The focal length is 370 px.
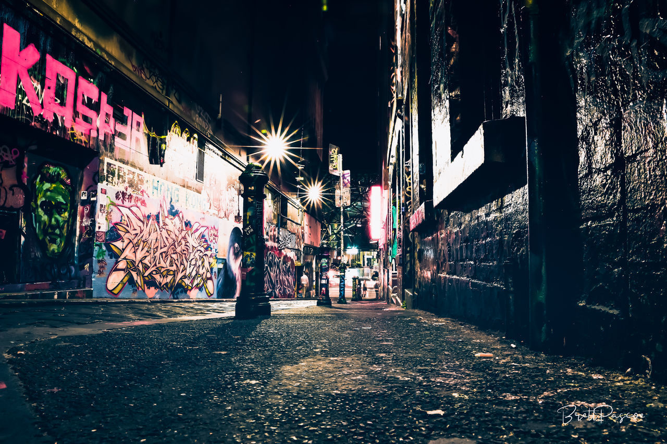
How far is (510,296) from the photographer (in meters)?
3.23

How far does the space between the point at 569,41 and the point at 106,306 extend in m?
7.37

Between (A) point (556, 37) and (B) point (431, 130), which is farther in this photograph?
(B) point (431, 130)

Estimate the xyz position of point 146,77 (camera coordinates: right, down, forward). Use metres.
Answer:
(-4.74, -3.67, 9.36)

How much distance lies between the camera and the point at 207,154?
12.7m

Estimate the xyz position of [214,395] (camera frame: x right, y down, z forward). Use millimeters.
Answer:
(-629, 924, 1959)

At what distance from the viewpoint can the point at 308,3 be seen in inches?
1077

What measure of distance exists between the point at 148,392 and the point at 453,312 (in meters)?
4.32

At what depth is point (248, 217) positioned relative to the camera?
6758mm

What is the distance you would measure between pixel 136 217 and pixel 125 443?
8511 mm

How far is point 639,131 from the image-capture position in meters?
2.10

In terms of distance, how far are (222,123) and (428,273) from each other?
10.1 m

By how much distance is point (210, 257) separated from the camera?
1264 centimetres

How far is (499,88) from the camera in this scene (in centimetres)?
430

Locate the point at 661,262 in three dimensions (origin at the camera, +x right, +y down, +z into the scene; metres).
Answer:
(1.69, 0.21, 1.90)

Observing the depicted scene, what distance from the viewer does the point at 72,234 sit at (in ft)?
24.6

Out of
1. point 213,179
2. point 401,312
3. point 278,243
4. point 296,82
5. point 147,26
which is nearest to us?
point 401,312

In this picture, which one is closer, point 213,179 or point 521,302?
point 521,302

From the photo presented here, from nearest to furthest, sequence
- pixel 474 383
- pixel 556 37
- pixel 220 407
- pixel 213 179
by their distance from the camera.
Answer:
1. pixel 220 407
2. pixel 474 383
3. pixel 556 37
4. pixel 213 179

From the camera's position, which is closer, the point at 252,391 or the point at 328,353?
the point at 252,391

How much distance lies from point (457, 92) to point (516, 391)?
429 centimetres

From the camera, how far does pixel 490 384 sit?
210 cm

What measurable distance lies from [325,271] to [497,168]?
14.2m
